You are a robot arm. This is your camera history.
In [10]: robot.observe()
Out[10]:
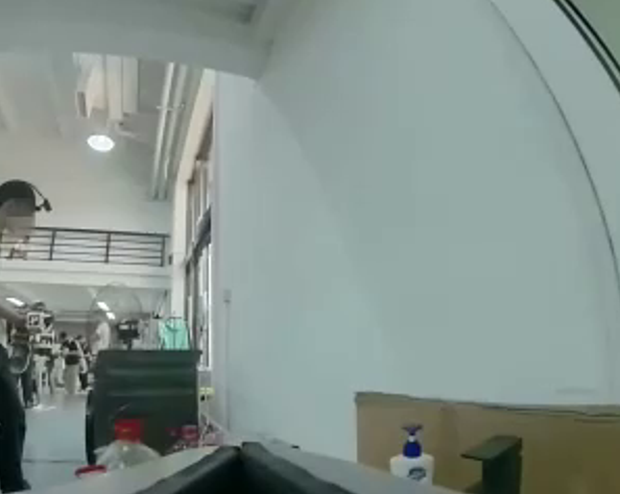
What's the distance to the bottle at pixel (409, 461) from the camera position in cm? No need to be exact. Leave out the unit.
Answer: 47
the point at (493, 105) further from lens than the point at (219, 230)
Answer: no
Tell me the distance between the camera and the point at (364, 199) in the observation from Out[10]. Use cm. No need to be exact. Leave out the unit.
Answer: 88
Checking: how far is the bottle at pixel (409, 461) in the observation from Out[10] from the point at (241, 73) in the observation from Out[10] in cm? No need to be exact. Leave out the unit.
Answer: 192
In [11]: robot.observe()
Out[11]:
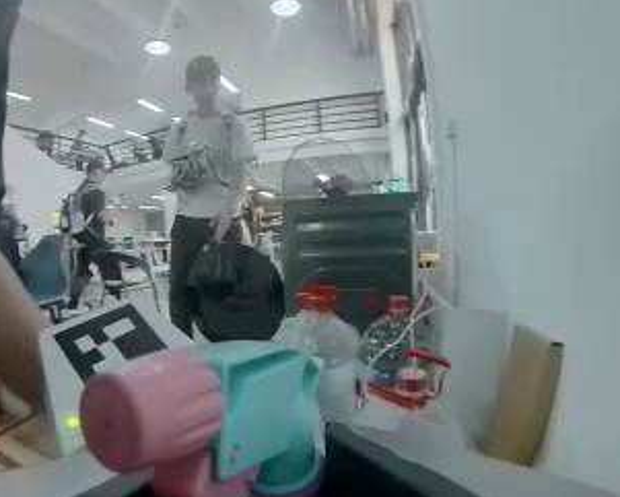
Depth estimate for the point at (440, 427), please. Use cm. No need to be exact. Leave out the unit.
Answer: 54
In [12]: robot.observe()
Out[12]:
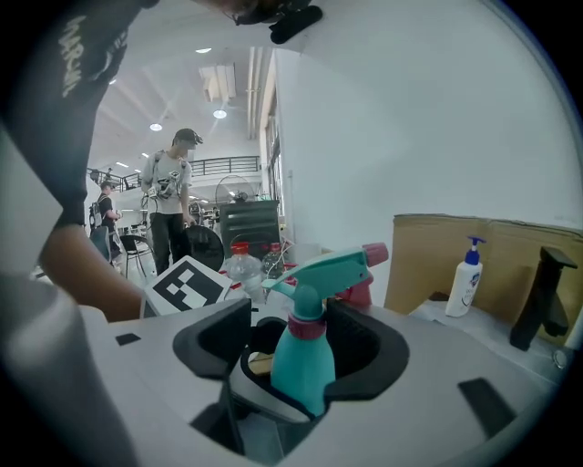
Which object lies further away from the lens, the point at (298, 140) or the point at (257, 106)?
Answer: point at (257, 106)
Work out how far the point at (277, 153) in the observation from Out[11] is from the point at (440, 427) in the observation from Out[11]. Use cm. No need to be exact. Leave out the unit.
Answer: 616
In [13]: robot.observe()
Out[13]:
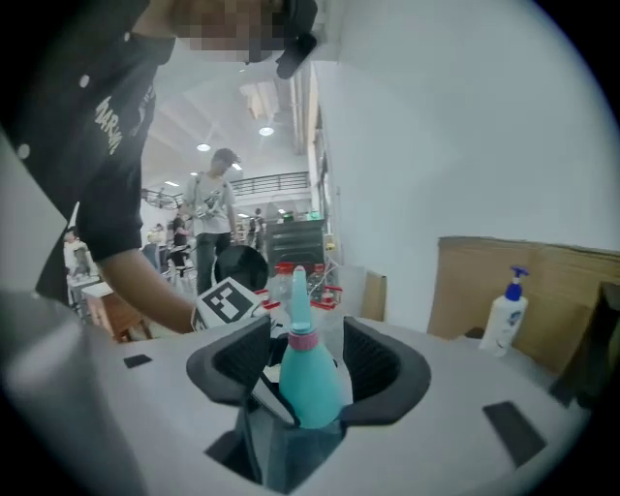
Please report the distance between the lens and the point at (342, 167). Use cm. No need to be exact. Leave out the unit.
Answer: 117
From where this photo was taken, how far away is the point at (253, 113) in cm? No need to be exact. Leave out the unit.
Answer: 332
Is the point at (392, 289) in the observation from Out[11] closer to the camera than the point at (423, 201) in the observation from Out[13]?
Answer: no
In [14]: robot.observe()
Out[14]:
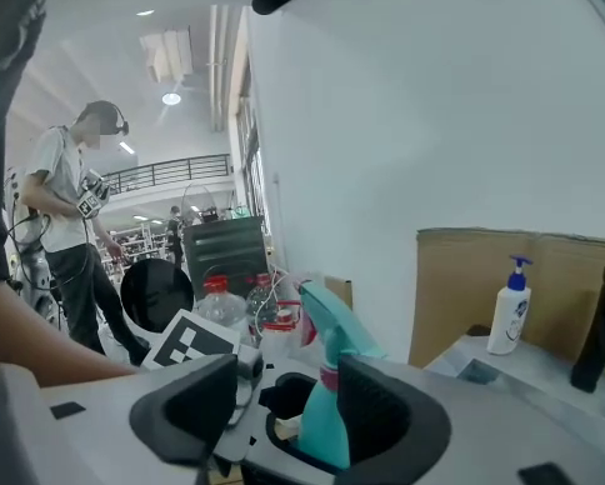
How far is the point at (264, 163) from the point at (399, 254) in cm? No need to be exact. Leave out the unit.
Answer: 179
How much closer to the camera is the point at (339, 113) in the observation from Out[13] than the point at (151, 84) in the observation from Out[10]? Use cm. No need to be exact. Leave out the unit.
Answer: 331
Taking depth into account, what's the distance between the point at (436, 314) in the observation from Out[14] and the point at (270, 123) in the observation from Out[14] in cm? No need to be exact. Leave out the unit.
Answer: 182
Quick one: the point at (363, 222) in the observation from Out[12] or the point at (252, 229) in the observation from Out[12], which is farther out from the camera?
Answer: point at (252, 229) in the observation from Out[12]
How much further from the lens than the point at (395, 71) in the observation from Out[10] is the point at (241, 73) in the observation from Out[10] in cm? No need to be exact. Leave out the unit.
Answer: 91
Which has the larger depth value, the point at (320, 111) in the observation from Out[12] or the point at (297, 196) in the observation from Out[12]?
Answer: point at (297, 196) in the observation from Out[12]
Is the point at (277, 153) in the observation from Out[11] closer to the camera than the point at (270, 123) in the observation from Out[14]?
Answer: no
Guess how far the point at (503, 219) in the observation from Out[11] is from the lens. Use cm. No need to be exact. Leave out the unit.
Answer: 92
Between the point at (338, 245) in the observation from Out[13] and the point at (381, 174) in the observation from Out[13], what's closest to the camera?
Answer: point at (381, 174) in the observation from Out[13]
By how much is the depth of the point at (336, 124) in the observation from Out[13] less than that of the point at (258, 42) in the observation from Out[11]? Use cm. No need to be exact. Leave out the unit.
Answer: 421
